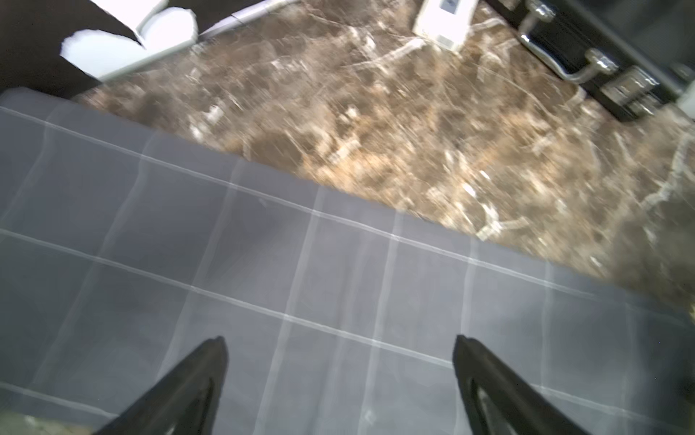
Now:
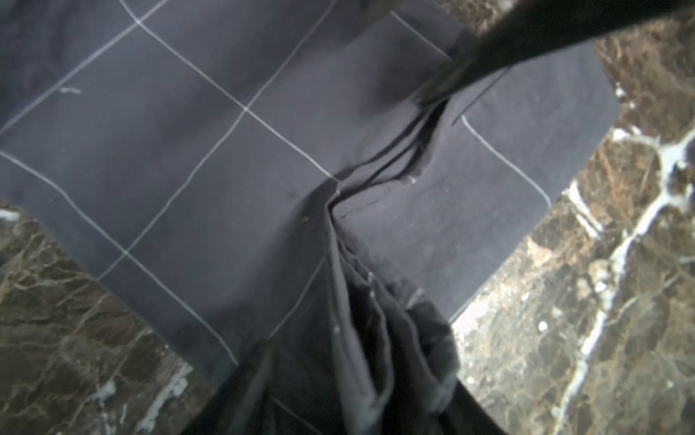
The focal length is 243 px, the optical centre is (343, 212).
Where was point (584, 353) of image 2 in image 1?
out of view
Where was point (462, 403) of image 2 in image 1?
on the gripper
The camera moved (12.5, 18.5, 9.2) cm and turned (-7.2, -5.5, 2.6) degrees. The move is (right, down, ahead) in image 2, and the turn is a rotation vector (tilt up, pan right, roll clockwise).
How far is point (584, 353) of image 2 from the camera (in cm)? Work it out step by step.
In image 1: out of view, so can't triangulate
Depth ≈ 12.7 cm
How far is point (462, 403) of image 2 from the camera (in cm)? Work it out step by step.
In image 1: it moves with the camera, so can't triangulate
Depth ≈ 6.2 cm
